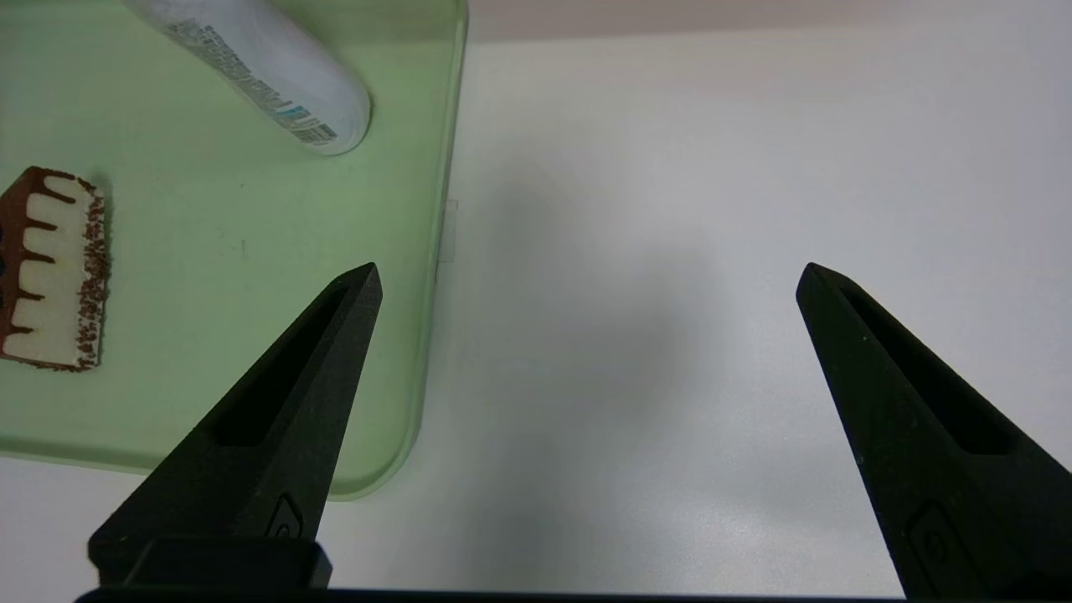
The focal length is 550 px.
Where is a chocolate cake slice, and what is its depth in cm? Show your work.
Position in the image: (46, 268)
Edges: (54, 170), (54, 369)
Size in the image = 369 - 170 = 199 px
Physical size ≈ 9.8 cm
Depth = focal length * physical size / size in the image = 550 * 9.8 / 199 = 27.1 cm
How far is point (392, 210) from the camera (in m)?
0.265
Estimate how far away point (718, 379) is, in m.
0.224
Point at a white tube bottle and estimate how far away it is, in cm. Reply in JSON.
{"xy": [268, 67], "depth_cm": 20.9}
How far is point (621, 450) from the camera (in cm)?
22.5
